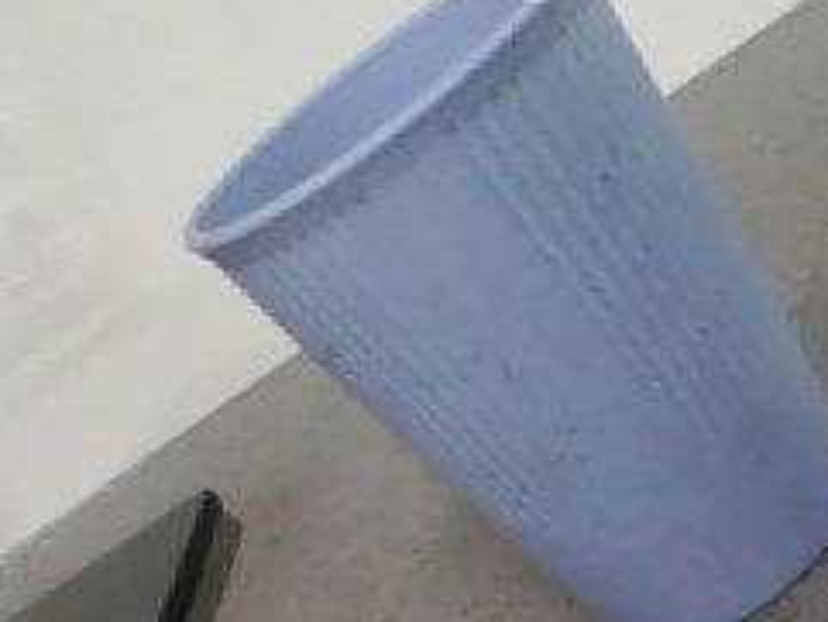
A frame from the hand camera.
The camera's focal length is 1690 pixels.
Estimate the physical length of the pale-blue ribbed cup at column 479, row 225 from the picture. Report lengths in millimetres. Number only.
128
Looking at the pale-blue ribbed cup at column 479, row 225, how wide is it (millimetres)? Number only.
65
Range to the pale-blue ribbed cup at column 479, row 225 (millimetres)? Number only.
251
